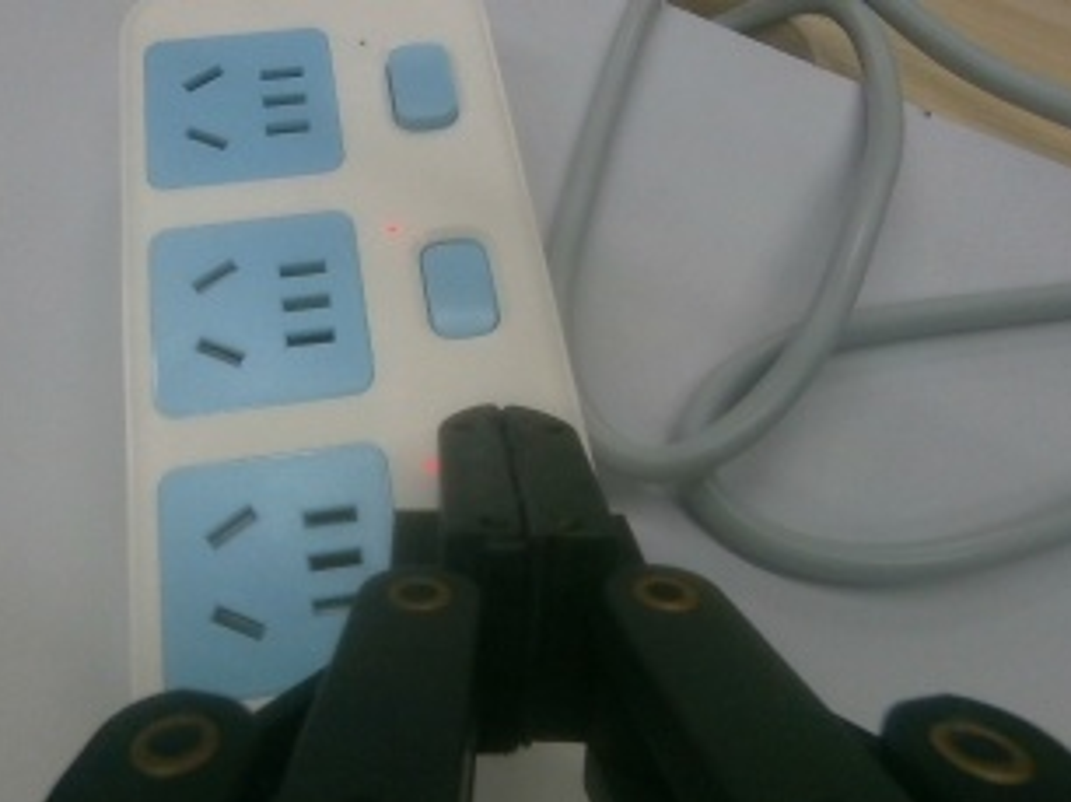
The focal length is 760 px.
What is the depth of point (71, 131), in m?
0.172
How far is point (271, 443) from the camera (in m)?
0.116
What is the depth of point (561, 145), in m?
0.175
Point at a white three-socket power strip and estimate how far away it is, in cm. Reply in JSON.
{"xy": [306, 351], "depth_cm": 12.2}
